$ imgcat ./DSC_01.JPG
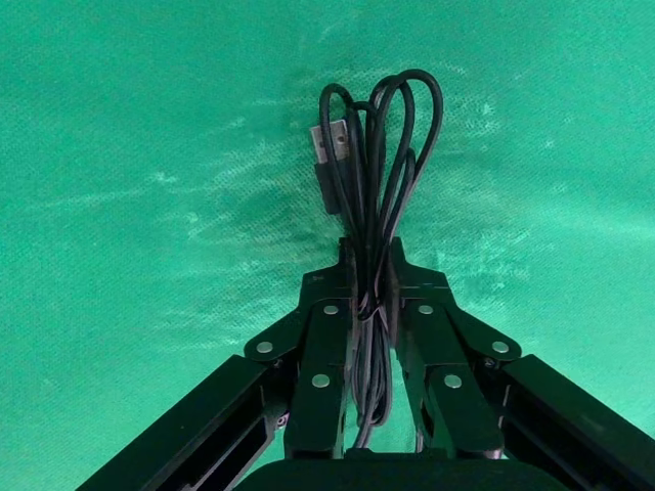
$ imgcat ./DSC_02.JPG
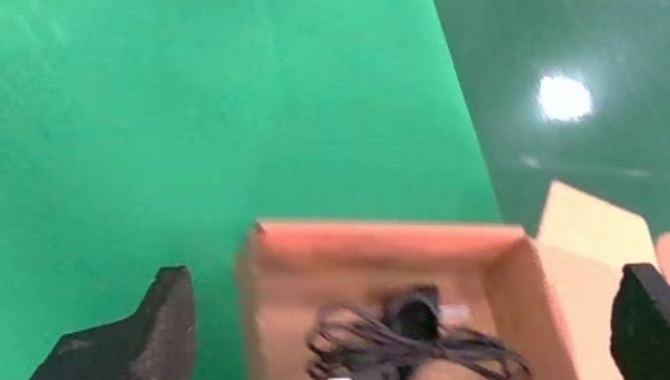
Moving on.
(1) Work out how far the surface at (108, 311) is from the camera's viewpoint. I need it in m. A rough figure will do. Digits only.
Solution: 0.35
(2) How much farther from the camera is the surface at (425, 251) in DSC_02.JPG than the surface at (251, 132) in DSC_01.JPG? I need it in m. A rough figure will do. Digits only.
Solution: 0.24
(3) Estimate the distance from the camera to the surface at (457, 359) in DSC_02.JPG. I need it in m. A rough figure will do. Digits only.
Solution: 0.37
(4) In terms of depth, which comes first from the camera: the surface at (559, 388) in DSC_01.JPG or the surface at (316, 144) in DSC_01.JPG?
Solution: surface at (559, 388) in DSC_01.JPG
